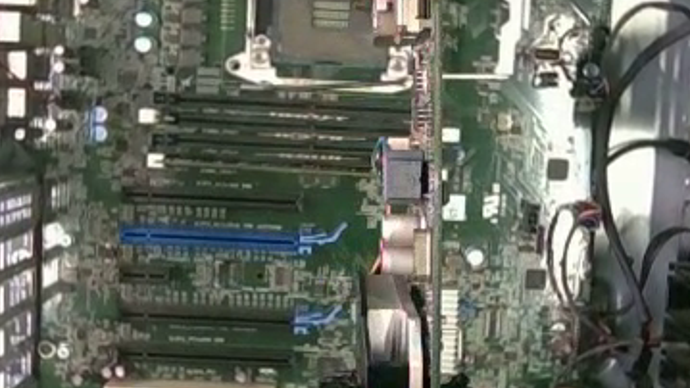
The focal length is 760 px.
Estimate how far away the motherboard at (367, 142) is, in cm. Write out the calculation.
True size ≈ 29.1 cm
Edge pixels: (5, 137), (585, 146)
Apparent size = √((585 - 5)² + (146 - 137)²) = 580 px
Depth = focal length × true size / apparent size = 760 × 29.1 / 580 = 38.1 cm
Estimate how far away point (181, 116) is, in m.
0.378
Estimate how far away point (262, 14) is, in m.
0.377
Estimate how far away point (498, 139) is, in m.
0.387
